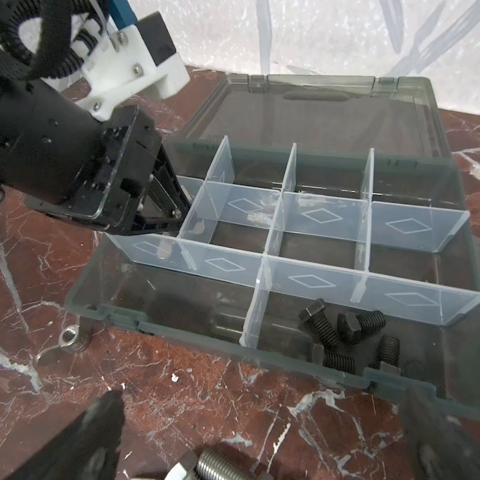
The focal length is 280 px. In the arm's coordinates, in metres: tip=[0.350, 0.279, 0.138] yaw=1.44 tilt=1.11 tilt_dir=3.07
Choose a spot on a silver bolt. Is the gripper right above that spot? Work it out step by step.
Silver bolt: at (223, 475)
Going straight down, the gripper lands at: (278, 435)
Offset right in the picture ≈ -0.035 m
Offset up in the picture ≈ -0.020 m
Picture right, in the arm's axes = (cos(yaw), sin(yaw)) = (cos(1.44), sin(1.44)) = (0.130, 0.991)
Picture up, in the arm's axes = (-sin(yaw), cos(yaw)) = (-0.991, 0.130)
Move = offset right × picture right + offset up × picture up = -0.035 × (0.130, 0.991) + (-0.020) × (-0.991, 0.130) = (0.015, -0.037) m
New position = tip + move = (0.350, 0.279) + (0.015, -0.037) = (0.365, 0.242) m
Distance to move = √(0.015² + (-0.037)²) = 0.040 m
Lined up (within 0.02 m)? 0.040 ≥ 0.02, so no
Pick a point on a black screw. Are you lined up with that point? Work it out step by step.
Black screw: at (311, 316)
Going straight down, the gripper lands at: (278, 435)
Offset right in the picture ≈ 0.031 m
Offset up in the picture ≈ 0.072 m
Picture right, in the arm's axes = (cos(yaw), sin(yaw)) = (cos(1.44), sin(1.44)) = (0.130, 0.991)
Picture up, in the arm's axes = (-sin(yaw), cos(yaw)) = (-0.991, 0.130)
Move = offset right × picture right + offset up × picture up = 0.031 × (0.130, 0.991) + 0.072 × (-0.991, 0.130) = (-0.067, 0.040) m
New position = tip + move = (0.350, 0.279) + (-0.067, 0.040) = (0.283, 0.319) m
Distance to move = √((-0.067)² + 0.040²) = 0.078 m
Lined up (within 0.02 m)? 0.078 ≥ 0.02, so no
